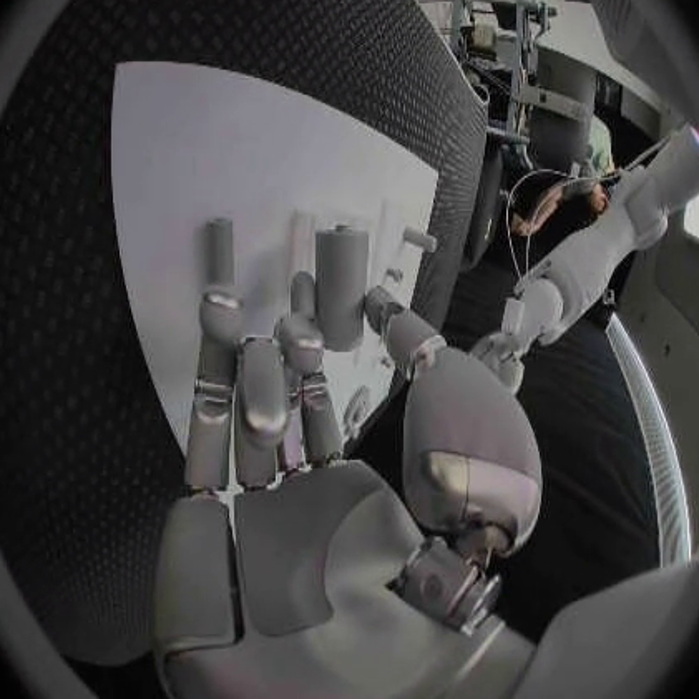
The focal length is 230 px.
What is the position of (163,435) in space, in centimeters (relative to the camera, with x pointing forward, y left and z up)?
(12.4, 13.3, -5.2)

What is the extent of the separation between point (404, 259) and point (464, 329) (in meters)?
1.20

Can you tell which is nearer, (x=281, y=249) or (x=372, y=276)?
(x=281, y=249)

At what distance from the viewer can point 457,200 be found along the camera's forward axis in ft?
1.38

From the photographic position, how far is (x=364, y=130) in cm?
15.6

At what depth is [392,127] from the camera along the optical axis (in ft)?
0.61

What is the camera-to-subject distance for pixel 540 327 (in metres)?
0.30

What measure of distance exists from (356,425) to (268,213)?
0.30 metres

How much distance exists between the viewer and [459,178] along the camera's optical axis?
0.38 meters

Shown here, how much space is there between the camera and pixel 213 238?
0.10m

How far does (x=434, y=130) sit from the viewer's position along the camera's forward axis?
245mm

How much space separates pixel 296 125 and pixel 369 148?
83 mm

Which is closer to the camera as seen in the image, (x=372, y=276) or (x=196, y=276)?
(x=196, y=276)

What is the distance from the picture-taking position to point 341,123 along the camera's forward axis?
137mm

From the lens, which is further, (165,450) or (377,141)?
(377,141)

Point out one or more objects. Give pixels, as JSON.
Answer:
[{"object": "grey peg", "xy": [341, 286]}]

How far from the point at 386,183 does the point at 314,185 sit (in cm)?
9.9

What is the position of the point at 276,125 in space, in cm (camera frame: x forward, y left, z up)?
(10.4, 4.5, 10.9)
